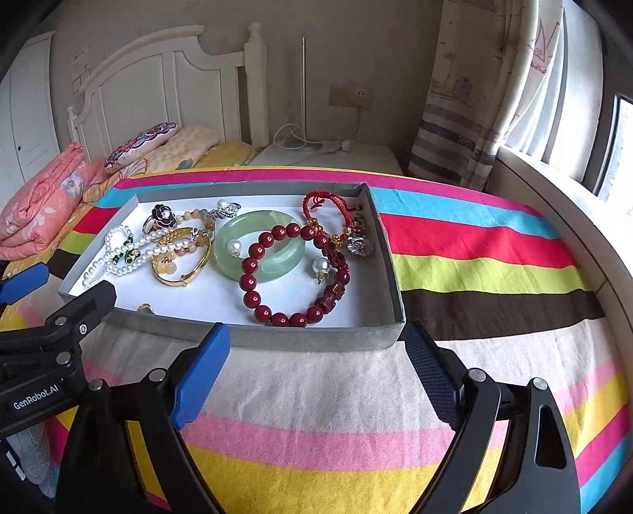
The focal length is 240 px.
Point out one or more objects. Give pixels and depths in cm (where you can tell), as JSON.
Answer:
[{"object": "pearl necklace", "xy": [115, 252]}, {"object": "grey shallow box", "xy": [316, 339], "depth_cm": 13.0}, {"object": "red cord bracelet", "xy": [316, 202]}, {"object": "dark red bead bracelet", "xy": [253, 292]}, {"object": "striped cloth", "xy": [495, 277], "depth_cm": 19.1}, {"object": "green jade bangle", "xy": [276, 260]}]

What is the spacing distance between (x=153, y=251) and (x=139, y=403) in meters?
0.166

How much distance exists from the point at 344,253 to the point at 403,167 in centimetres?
82.9

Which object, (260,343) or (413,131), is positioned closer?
(260,343)

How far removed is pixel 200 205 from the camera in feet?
0.838

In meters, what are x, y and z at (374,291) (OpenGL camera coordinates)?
(0.041, -0.022, -0.175)

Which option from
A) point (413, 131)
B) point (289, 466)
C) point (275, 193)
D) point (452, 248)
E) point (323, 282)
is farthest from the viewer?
point (413, 131)

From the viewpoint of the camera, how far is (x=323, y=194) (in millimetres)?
236

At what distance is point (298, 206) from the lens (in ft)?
0.857

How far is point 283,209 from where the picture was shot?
0.258 m

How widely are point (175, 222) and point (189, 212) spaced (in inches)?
0.91

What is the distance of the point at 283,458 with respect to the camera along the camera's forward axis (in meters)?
0.096

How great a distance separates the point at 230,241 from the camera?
200 mm

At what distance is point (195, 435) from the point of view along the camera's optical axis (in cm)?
10.0

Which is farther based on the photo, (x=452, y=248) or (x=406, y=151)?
(x=406, y=151)

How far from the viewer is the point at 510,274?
0.195 meters

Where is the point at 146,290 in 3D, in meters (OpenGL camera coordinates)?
(-0.148, -0.026, -0.172)

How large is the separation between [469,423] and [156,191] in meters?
0.343
